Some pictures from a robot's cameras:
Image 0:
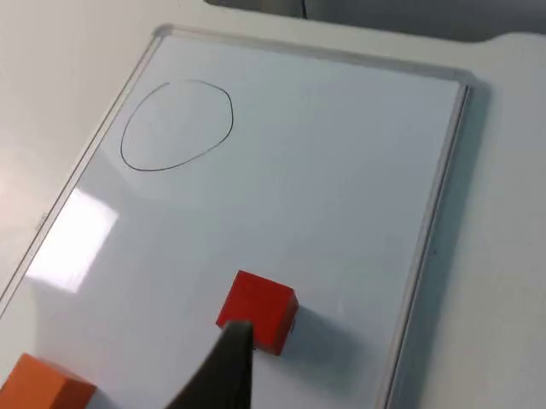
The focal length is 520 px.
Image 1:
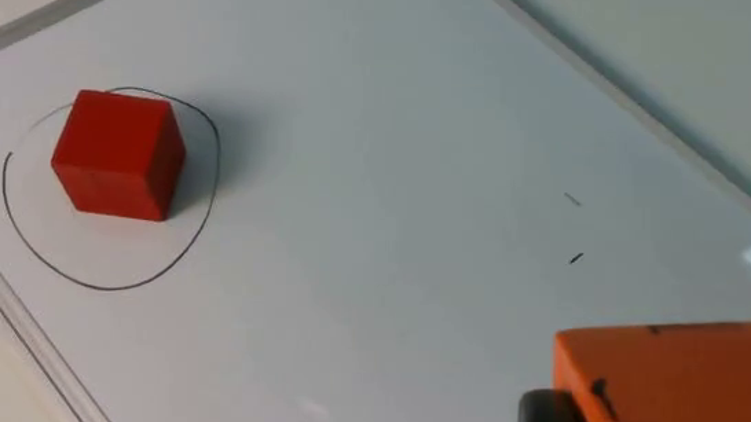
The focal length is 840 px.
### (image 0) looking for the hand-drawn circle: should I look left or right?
left

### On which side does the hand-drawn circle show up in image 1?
left

